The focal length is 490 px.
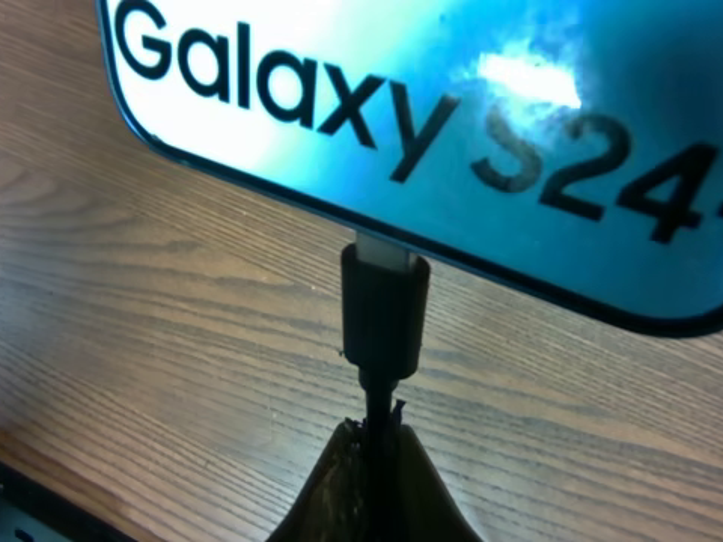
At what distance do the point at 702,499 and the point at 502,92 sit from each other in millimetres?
290

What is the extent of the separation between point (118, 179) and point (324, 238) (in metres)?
0.15

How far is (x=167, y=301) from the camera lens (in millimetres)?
322

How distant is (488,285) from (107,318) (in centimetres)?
25.1

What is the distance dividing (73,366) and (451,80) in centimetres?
37.4

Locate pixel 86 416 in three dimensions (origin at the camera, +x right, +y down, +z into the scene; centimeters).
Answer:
(-18.8, 10.0, 34.3)

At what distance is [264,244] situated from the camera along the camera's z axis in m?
0.30

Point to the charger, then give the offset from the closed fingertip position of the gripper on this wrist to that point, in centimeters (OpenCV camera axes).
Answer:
[386,307], offset (0.0, -2.8, -1.6)

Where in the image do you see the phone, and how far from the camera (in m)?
(511, 137), 0.043 m

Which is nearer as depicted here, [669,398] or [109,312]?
[669,398]

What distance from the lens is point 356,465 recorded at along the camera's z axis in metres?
0.07

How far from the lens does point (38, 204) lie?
0.35m

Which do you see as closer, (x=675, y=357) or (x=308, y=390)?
(x=675, y=357)

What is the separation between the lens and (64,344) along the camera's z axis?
346mm

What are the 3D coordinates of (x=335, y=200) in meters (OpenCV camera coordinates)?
(-0.003, -0.008, 0.054)

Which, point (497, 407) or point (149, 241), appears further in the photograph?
point (149, 241)

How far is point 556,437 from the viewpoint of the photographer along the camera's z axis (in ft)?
0.85

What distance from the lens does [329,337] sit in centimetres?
29.3

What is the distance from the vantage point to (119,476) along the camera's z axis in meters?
0.34
